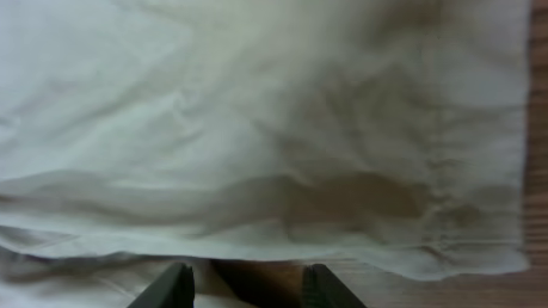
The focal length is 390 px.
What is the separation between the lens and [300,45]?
0.472ft

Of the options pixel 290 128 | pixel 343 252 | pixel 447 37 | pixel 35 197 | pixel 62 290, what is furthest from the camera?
pixel 62 290

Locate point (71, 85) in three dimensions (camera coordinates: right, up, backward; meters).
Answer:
(-0.091, 0.031, -0.167)

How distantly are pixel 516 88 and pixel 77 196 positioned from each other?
0.201 m

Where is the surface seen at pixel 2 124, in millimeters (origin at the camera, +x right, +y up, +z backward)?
(-137, 15, -184)

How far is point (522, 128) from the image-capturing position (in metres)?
0.144

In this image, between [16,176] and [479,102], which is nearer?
[479,102]

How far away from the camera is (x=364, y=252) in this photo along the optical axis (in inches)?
6.96

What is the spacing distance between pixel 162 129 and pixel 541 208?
156mm

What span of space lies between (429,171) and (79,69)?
153mm

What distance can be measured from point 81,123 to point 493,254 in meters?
0.190

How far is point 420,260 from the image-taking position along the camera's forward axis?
175mm

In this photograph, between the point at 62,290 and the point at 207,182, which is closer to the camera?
the point at 207,182

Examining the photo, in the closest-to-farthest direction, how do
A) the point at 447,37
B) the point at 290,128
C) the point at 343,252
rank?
the point at 447,37 < the point at 290,128 < the point at 343,252

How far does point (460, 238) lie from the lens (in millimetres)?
169

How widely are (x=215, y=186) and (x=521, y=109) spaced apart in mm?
124

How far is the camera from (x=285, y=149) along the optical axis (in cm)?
16.4

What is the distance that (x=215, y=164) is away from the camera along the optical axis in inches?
6.81

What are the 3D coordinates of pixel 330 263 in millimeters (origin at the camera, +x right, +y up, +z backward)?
(26, -52, -187)

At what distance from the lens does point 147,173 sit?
183 mm

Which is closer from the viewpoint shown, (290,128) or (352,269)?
(290,128)

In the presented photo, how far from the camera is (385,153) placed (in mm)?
156

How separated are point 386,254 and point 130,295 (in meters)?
0.145
